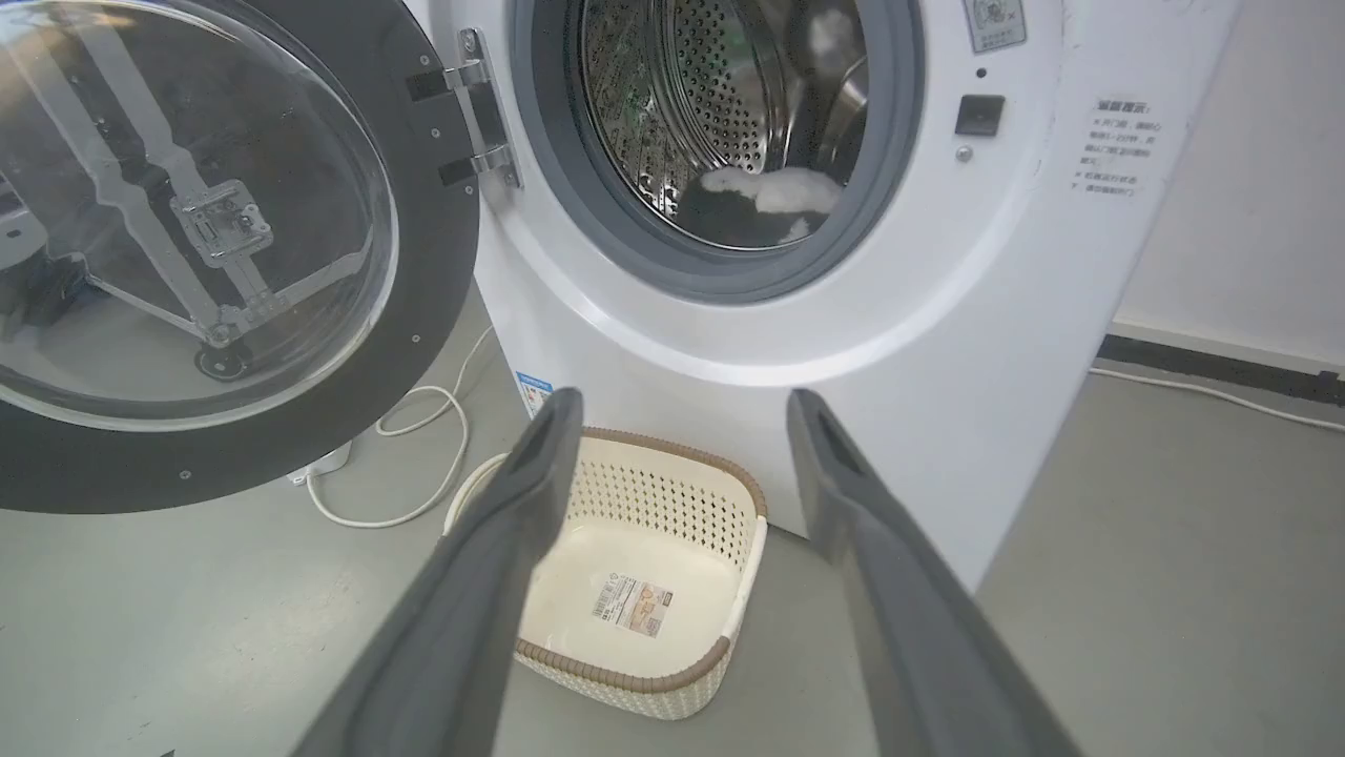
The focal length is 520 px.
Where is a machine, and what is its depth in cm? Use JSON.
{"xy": [768, 196], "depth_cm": 56.3}
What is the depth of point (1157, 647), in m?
0.480
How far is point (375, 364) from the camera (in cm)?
47.5
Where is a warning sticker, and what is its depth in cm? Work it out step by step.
Pixel: (633, 602)
Edges: (600, 593), (663, 615)
Apparent size = sqrt((663 - 600)^2 + (615 - 593)^2) = 67 px
Physical size ≈ 7.8 cm
Distance from the camera = focal length * physical size / apparent size = 520 * 7.8 / 67 = 60.5 cm
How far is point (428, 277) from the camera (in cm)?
48.4
